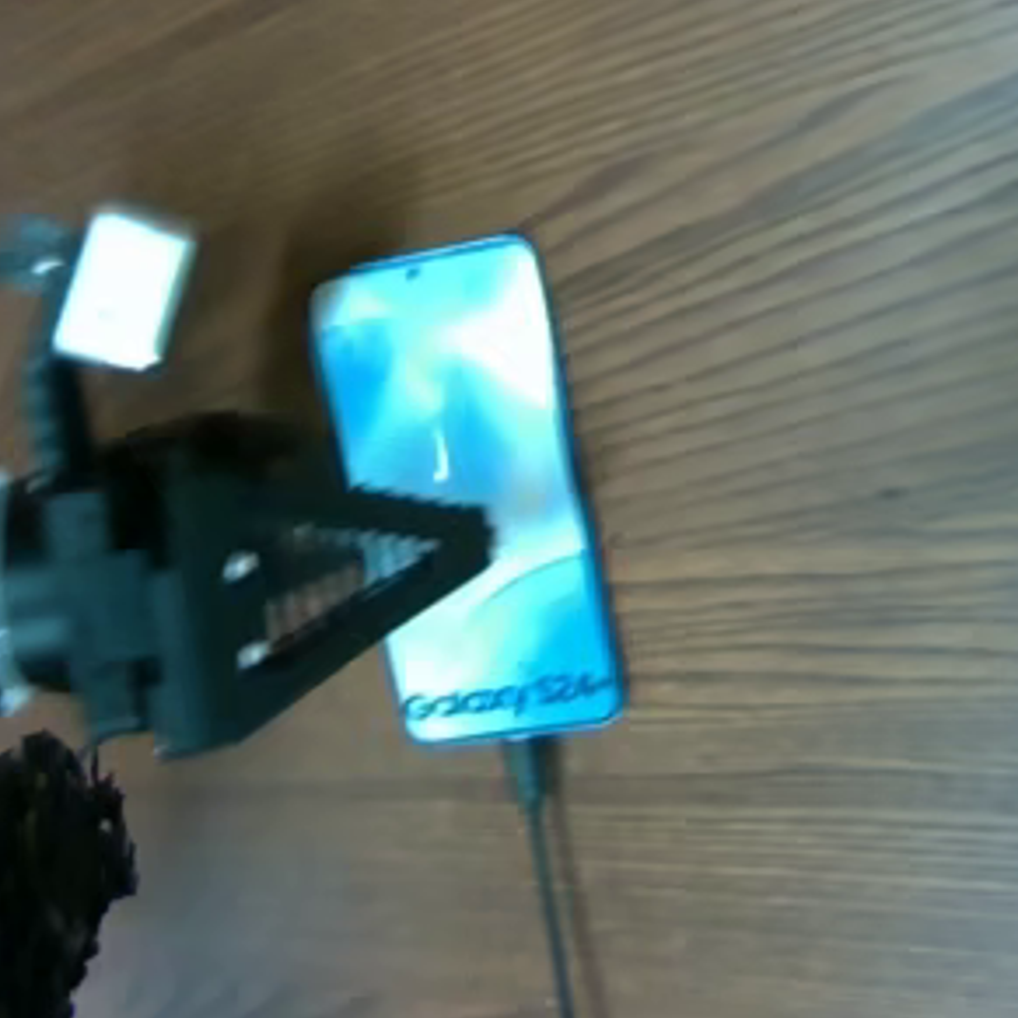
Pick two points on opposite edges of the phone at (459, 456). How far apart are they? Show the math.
Real span ≈ 16.1 cm
Edge pixels: (414, 256), (523, 734)
Apparent span = sqrt((523 - 414)^2 + (734 - 256)^2) = 490 px
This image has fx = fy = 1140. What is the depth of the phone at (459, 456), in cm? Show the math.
Depth = focal length * real span / apparent span = 1140 * 16.1 / 490 = 37.5 cm
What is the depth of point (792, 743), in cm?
34.7
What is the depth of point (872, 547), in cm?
32.5
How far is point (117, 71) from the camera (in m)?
0.416
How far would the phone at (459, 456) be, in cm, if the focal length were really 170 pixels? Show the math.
Depth = focal length * real span / apparent span = 170 * 16.1 / 490 = 5.6 cm
